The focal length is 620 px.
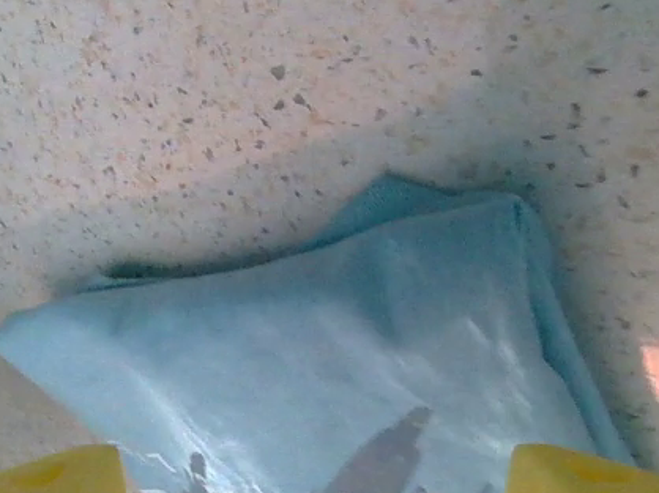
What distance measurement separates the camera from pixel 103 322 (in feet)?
0.66

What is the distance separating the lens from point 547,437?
0.471 ft

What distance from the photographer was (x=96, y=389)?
217mm

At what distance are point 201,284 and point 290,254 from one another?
0.094 feet

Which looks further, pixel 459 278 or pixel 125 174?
pixel 125 174

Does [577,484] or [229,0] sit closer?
[577,484]

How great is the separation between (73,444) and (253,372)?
0.715 ft

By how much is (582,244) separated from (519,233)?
0.056ft

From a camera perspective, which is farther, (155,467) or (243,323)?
(155,467)

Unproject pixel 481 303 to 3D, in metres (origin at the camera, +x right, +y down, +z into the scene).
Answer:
(0.034, 0.013, 0.141)

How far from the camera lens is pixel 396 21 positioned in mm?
137

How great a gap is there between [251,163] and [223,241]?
0.110 ft

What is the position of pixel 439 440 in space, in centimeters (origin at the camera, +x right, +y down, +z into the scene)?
(2.8, 4.9, 15.8)

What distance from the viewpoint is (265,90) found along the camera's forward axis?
16.3 cm

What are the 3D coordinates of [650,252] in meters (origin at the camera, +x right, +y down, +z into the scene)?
(0.069, 0.001, 0.135)

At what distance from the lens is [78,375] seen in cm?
21.9

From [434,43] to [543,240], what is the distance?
50mm

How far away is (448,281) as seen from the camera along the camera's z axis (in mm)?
143

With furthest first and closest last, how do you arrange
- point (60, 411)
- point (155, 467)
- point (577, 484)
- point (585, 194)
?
point (60, 411) → point (155, 467) → point (585, 194) → point (577, 484)

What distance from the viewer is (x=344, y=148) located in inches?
6.29

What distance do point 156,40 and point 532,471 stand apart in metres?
0.15

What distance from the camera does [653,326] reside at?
14.2 centimetres

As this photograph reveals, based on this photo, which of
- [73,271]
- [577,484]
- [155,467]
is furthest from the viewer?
[73,271]
